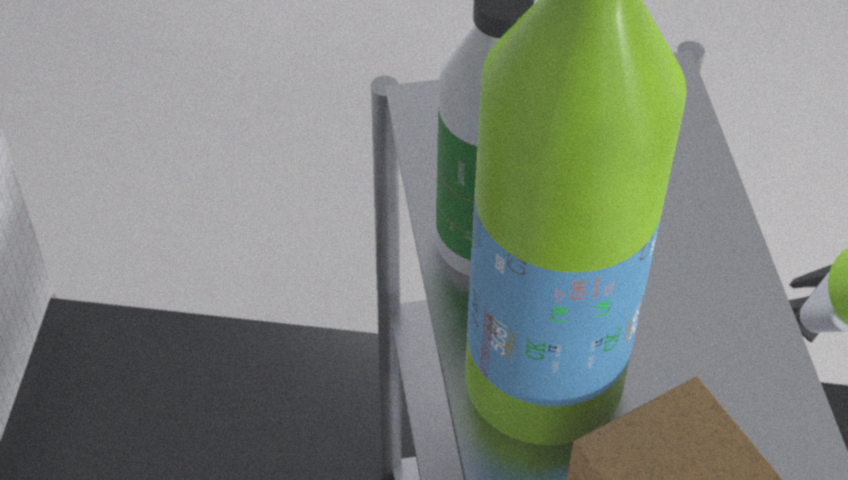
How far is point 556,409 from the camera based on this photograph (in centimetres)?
76.0

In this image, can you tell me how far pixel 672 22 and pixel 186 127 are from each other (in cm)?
91.6

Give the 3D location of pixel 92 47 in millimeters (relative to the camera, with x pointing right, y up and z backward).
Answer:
(-604, 351, -2681)

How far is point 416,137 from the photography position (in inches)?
36.35

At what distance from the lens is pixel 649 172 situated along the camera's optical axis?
626mm

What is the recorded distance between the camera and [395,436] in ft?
4.22

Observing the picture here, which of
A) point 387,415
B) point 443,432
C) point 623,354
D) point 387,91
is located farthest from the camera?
point 387,415

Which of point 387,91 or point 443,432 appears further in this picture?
point 443,432

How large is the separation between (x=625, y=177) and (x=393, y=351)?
584 mm

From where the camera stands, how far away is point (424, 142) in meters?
0.92

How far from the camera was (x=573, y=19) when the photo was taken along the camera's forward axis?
58.3 centimetres

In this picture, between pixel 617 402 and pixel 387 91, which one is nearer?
pixel 617 402

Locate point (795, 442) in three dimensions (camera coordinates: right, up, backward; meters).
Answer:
(0.200, -0.109, -0.791)

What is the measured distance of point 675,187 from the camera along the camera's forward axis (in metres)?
0.90

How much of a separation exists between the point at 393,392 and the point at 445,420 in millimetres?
155

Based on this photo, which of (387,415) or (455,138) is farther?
(387,415)

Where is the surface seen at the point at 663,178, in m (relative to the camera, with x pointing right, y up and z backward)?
(0.105, 0.027, -0.645)

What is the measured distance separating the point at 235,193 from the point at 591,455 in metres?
1.80

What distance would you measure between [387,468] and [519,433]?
0.56 meters

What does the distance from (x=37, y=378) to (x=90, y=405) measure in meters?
0.06

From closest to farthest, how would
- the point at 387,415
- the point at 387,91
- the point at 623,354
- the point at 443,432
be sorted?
the point at 623,354, the point at 387,91, the point at 443,432, the point at 387,415

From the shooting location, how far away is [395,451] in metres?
1.31

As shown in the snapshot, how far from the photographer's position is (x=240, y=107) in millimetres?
2593
